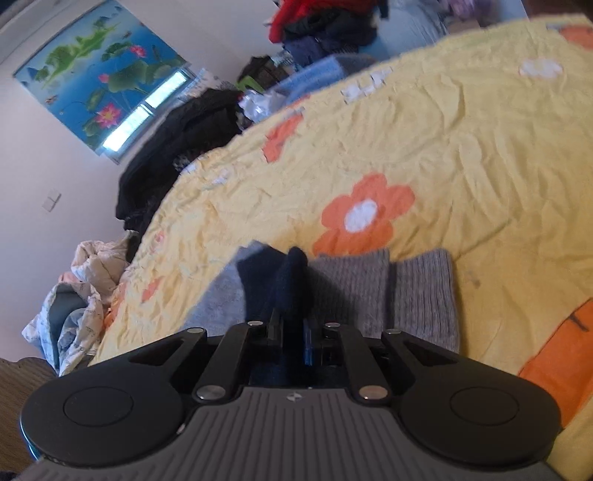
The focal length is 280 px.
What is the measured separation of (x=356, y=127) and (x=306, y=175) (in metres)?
0.096

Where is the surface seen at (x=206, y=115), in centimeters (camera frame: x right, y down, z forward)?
(-30.5, -46.1, 84.9)

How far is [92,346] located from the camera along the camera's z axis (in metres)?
0.617

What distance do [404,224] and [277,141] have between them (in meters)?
0.364

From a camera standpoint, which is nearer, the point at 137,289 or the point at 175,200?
the point at 137,289

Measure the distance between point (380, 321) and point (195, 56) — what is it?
2972 millimetres

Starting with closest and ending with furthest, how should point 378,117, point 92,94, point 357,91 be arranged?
point 378,117 → point 357,91 → point 92,94

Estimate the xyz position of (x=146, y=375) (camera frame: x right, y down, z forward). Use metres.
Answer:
(-0.039, 0.033, 0.059)

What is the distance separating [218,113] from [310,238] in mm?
776

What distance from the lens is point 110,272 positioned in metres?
0.842

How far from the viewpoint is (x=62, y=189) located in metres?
1.601

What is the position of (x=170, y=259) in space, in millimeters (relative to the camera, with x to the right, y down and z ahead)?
(-252, 25, 522)

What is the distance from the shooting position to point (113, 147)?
184.4cm

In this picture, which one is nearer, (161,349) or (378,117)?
(161,349)

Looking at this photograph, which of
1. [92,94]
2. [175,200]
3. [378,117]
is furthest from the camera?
[92,94]

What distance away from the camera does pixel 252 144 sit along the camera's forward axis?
602mm

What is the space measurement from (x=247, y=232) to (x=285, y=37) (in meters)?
1.615

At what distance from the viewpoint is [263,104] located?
2.577 feet

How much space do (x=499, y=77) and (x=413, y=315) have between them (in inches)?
11.33

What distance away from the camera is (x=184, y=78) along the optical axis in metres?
2.119

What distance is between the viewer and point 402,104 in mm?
295

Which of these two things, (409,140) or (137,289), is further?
(137,289)

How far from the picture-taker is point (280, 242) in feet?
0.987
